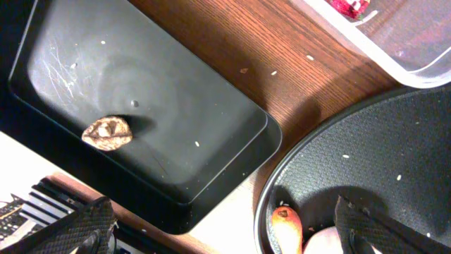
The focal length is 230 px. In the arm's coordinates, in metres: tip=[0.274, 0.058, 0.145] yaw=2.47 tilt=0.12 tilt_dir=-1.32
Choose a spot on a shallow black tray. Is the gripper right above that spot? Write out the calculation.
Shallow black tray: pixel (101, 60)
Spot straight below the gripper: (239, 105)
Gap right in the image ≈ -0.140 m
Gap up in the image ≈ 0.042 m
Image right, in the arm's axes = (cos(yaw), sin(yaw)) = (cos(2.47), sin(2.47)) = (-0.783, 0.622)
Image up, in the arm's axes = (-sin(yaw), cos(yaw)) = (-0.622, -0.783)
Move = gap right × image right + gap up × image up = -0.140 × (-0.783, 0.622) + 0.042 × (-0.622, -0.783) = (0.083, -0.120) m
New position = tip + move = (0.274, 0.058) + (0.083, -0.120) = (0.357, -0.062) m
Length of the move = √(0.083² + (-0.120)²) = 0.146 m
Lined up (within 0.02 m)? 0.146 ≥ 0.02, so no
